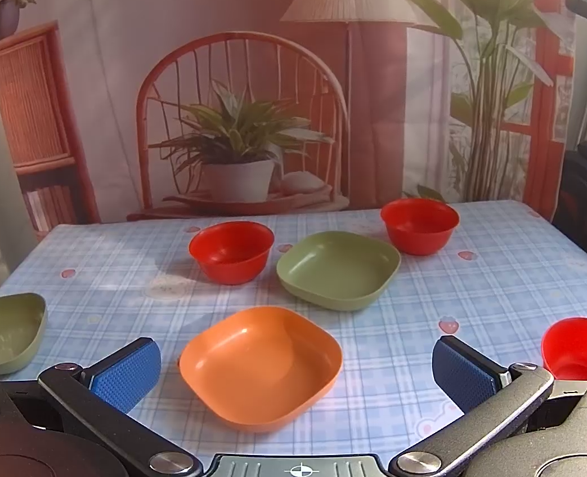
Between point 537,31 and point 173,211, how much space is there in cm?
85.7

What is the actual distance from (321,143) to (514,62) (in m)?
0.438

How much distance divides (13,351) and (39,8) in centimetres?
64.5

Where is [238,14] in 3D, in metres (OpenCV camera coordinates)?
(-0.099, -0.399, 0.673)

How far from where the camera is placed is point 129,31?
67.9 cm

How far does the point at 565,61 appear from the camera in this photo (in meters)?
0.699

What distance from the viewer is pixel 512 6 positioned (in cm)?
65.0

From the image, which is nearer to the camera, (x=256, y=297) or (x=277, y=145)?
(x=256, y=297)

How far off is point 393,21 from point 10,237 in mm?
1444

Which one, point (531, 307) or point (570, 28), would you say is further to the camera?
point (570, 28)

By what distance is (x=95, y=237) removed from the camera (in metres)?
0.724

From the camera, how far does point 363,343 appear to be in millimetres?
457

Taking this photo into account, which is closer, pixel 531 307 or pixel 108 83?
pixel 531 307

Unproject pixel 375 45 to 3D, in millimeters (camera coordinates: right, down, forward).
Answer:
(149, -354, 707)

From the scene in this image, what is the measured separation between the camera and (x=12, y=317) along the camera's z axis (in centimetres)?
50.2

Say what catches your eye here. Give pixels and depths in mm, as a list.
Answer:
- orange plate (261, 366): 430 mm
- counter (485, 298): 501 mm

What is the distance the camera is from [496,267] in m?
0.557

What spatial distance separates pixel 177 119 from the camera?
772 millimetres
